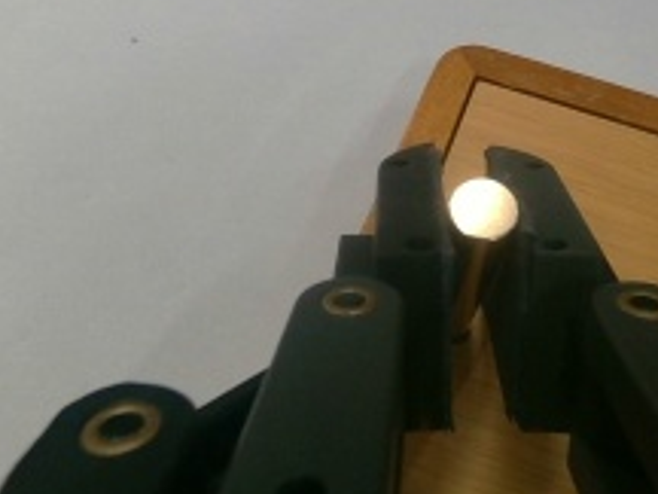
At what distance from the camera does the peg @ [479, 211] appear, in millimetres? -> 87 millimetres.
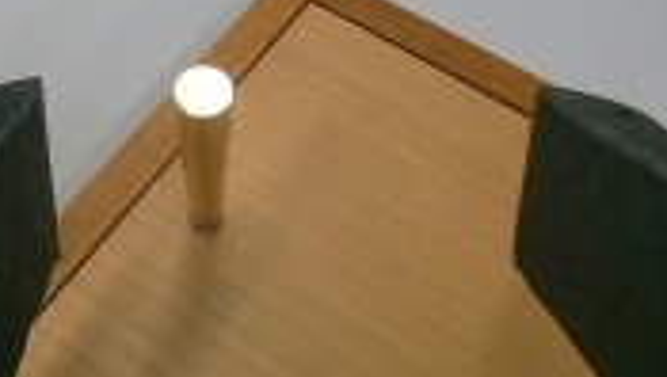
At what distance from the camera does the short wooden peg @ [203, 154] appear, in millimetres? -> 124 millimetres.
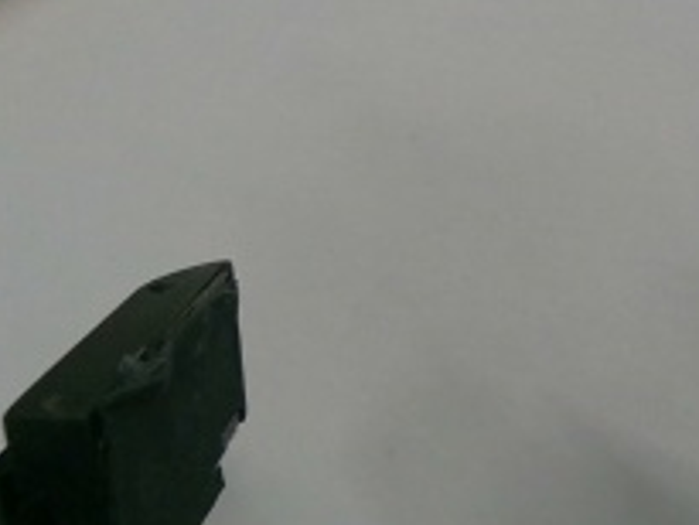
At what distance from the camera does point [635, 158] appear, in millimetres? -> 159 millimetres.
